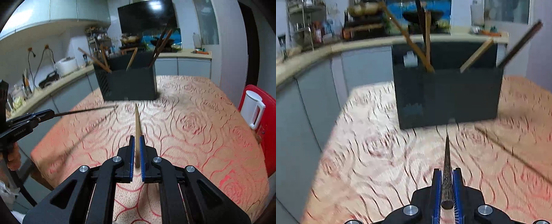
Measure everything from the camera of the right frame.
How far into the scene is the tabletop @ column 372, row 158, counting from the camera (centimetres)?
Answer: Approximately 30.1 centimetres.
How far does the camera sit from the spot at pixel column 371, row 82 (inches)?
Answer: Approximately 48.4 inches.
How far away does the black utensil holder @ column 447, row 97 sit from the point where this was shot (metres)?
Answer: Approximately 0.341 metres.
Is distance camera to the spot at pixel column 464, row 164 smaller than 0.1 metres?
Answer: No.
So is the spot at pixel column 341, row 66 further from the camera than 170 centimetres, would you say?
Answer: No.
